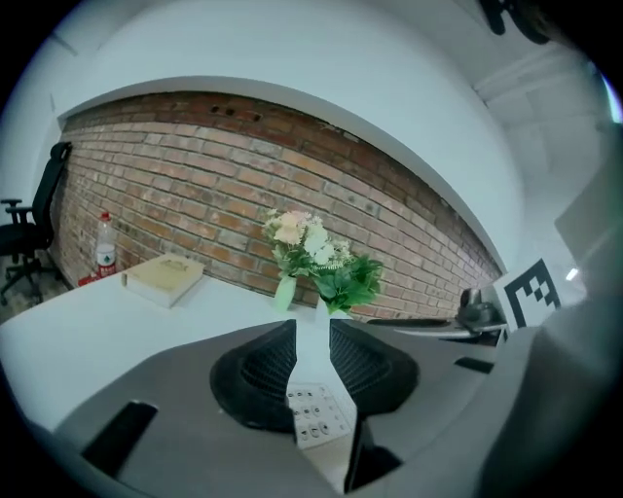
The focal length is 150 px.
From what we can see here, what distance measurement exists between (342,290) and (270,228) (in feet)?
0.917

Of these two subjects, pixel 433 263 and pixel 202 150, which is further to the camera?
pixel 433 263

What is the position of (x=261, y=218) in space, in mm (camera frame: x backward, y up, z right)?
(-485, 104, -173)

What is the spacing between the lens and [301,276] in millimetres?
538

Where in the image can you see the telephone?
[318,420]

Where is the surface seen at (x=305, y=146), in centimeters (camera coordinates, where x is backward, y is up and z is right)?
(-47.4, 37.5, -2.4)

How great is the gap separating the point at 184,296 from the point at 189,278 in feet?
0.167

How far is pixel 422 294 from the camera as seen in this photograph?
2.219ft

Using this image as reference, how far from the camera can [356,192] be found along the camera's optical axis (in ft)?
1.744

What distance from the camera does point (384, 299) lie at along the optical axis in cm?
62.5

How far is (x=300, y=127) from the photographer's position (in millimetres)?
458

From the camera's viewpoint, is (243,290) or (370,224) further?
(370,224)

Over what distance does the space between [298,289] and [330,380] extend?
335mm

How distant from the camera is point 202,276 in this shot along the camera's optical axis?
17.69 inches

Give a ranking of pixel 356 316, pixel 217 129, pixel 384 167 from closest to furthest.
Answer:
1. pixel 217 129
2. pixel 384 167
3. pixel 356 316

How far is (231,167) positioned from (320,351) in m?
0.637

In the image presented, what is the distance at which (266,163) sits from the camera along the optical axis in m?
0.462

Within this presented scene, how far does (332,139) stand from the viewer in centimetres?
48.5
